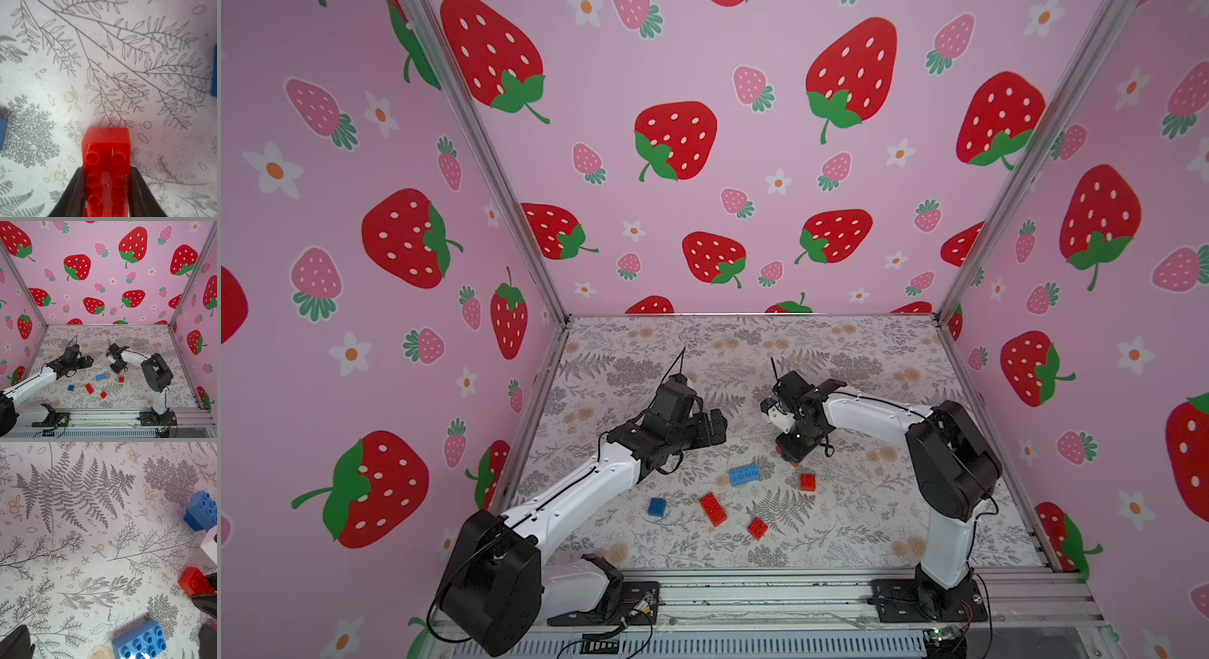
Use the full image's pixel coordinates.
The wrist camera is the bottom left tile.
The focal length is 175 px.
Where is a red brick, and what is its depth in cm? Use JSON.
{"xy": [195, 581], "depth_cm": 25.7}
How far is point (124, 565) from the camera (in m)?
0.24
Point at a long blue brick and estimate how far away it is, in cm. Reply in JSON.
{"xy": [140, 647], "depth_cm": 20.6}
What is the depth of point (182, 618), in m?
0.26
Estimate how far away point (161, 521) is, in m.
0.27
